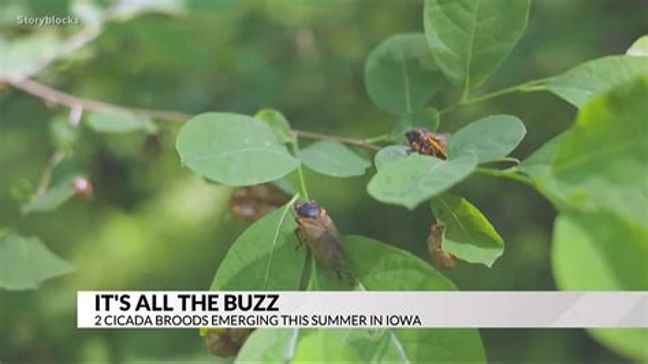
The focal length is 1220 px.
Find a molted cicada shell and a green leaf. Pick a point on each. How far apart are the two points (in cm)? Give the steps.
Molted cicada shell: pixel (438, 248), depth ≈ 42.3 cm
Green leaf: pixel (233, 149), depth ≈ 40.6 cm
Offset in the image plane ≈ 7.8 cm
Depth offset = 42.3 - 40.6 = 1.7 cm
Distance = √(offset in the image plane² + depth offset²) = √(7.8² + 1.7²) = 8.0 cm
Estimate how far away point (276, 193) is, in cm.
47.7
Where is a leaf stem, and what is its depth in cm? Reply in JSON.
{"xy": [501, 92], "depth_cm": 43.4}
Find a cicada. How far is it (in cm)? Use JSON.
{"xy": [321, 237], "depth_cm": 39.9}
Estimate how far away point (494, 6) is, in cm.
41.7
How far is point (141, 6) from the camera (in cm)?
63.2
